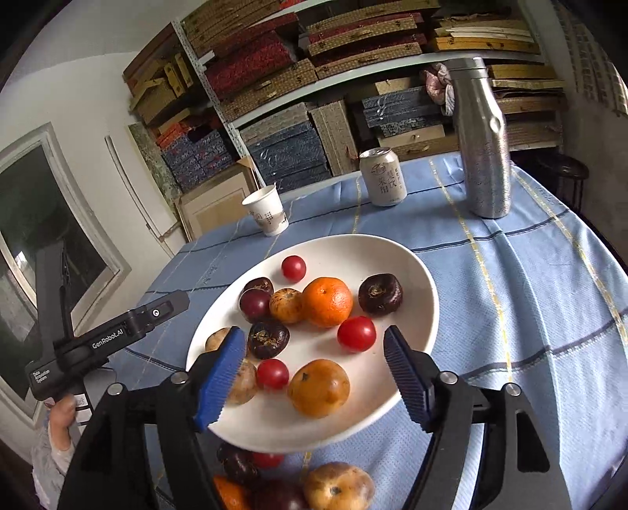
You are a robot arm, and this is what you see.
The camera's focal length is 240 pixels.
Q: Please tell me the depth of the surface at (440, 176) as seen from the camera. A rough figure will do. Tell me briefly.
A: Approximately 15 inches.
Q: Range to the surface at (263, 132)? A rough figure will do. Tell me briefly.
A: I'd say 45 inches.
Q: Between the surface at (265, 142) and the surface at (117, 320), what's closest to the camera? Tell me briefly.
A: Closer: the surface at (117, 320)
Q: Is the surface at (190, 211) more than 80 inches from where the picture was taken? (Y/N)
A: N
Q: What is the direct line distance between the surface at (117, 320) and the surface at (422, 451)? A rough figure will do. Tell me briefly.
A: Around 9 inches, point to point.
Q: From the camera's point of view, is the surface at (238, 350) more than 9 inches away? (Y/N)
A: N
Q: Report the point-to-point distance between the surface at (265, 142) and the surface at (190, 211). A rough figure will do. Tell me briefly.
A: Best guess: 26 inches.
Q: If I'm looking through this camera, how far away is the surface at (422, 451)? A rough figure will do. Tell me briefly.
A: I'd say 5 inches.
